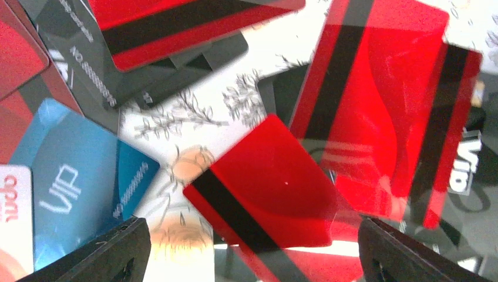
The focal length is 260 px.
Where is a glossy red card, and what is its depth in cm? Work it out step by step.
Pixel: (383, 107)
Opposite edges: (304, 83), (463, 126)
Size in the image = sqrt((463 - 304)**2 + (126 - 83)**2) = 165 px
Real size ~ 7.9 cm
Distance from the camera = focal length * real size / size in the image = 260 * 7.9 / 165 = 12.4 cm
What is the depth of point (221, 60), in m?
0.11
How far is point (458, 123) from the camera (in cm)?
11.9
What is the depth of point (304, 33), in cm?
11.2
